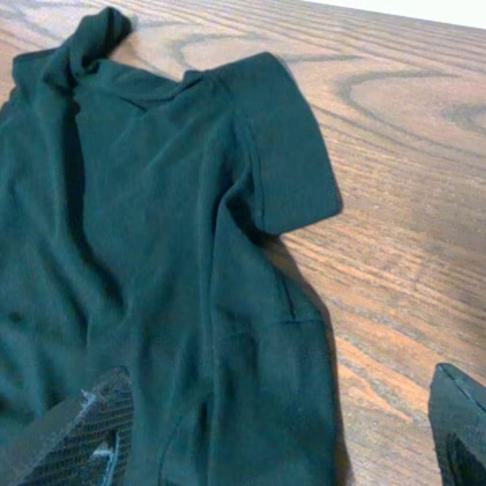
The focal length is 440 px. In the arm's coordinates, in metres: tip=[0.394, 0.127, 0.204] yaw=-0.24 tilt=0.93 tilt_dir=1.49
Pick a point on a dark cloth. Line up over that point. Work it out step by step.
Dark cloth: at (58, 261)
Where the gripper would land: (350, 448)
Error right in the picture ≈ -0.248 m
Error up in the picture ≈ 0.152 m
Picture right, in the arm's axes = (cos(yaw), sin(yaw)) = (cos(-0.24), sin(-0.24)) = (0.971, -0.238)
Picture up, in the arm's axes = (-sin(yaw), cos(yaw)) = (0.238, 0.971)
Move = error right * picture right + error up * picture up = -0.248 * (0.971, -0.238) + 0.152 * (0.238, 0.971) = (-0.205, 0.207) m
New position = tip + move = (0.394, 0.127) + (-0.205, 0.207) = (0.189, 0.334) m
Distance to move = sqrt((-0.205)^2 + 0.207^2) = 0.291 m
Lined up to begin with (within 0.02 m)? 0.291 >= 0.02, so no
